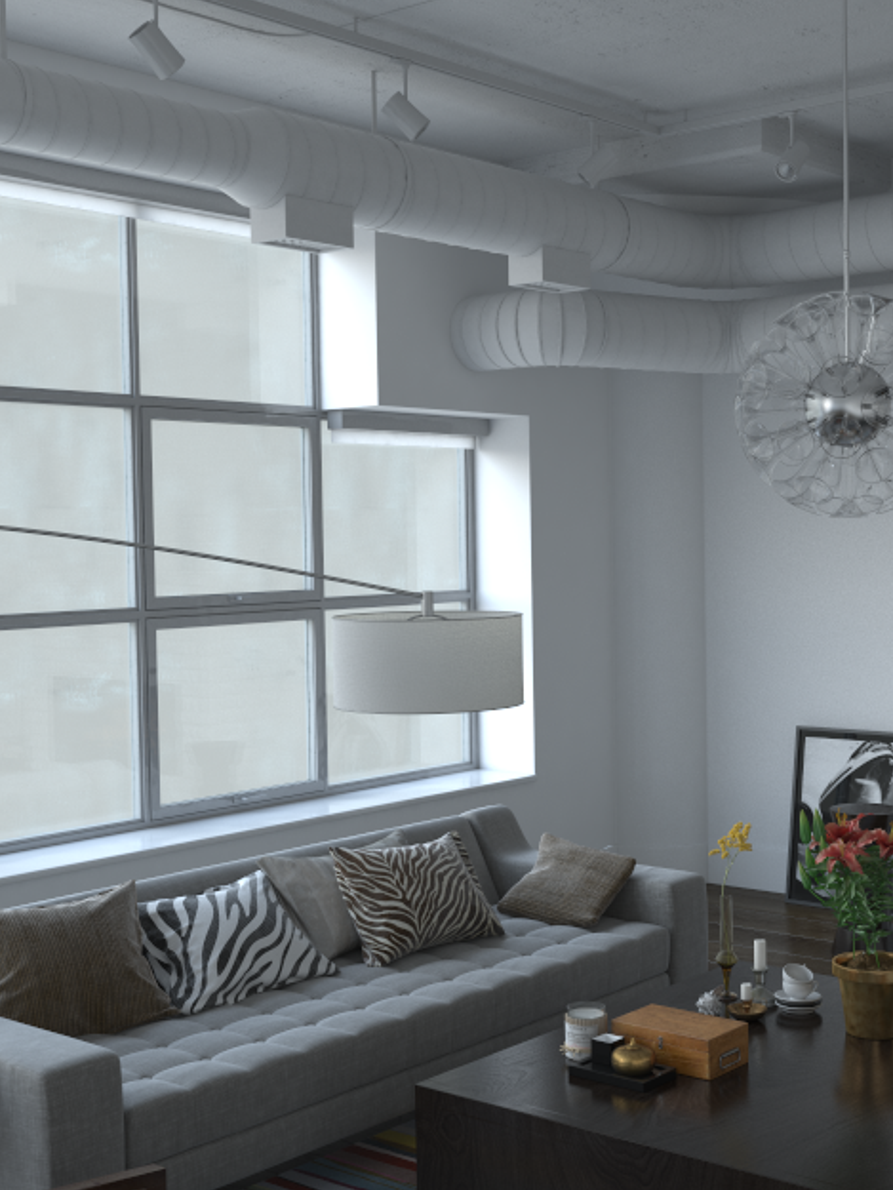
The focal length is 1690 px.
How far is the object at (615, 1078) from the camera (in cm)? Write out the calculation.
Edge pixels: (566, 1071), (675, 1081)
Real size ≈ 25.1 cm
Apparent size = √((675 − 566)² + (1081 − 1071)²) = 109 px
Depth = focal length × real size ÷ apparent size = 1690 × 25.1 ÷ 109 = 389.2 cm
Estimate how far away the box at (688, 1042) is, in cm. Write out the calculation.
Edge pixels: (611, 1027), (749, 1055)
Real size ≈ 33.1 cm
Apparent size = √((749 − 611)² + (1055 − 1027)²) = 141 px
Depth = focal length × real size ÷ apparent size = 1690 × 33.1 ÷ 141 = 396.7 cm
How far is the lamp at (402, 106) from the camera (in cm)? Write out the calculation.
Edge pixels: (409, 66), (409, 141)
Real size ≈ 23.8 cm
Apparent size = 141 − 66 = 75 px
Depth = focal length × real size ÷ apparent size = 1690 × 23.8 ÷ 75 = 536.3 cm
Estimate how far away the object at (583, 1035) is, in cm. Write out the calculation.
Edge pixels: (584, 1001), (584, 1061)
Real size ≈ 14.3 cm
Apparent size = 1061 − 1001 = 60 px
Depth = focal length × real size ÷ apparent size = 1690 × 14.3 ÷ 60 = 402.8 cm
